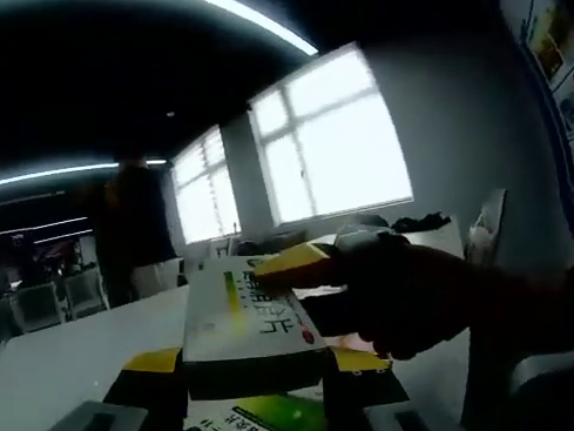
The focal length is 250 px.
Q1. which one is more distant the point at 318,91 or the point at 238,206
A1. The point at 238,206.

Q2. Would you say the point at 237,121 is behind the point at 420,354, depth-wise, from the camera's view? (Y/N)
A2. Y.

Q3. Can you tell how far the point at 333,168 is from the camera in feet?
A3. 8.2 feet.

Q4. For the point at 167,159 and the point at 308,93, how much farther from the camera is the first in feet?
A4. 5.9 feet.

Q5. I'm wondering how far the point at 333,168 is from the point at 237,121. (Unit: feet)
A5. 5.1 feet.

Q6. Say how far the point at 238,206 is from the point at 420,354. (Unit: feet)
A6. 10.6 feet.

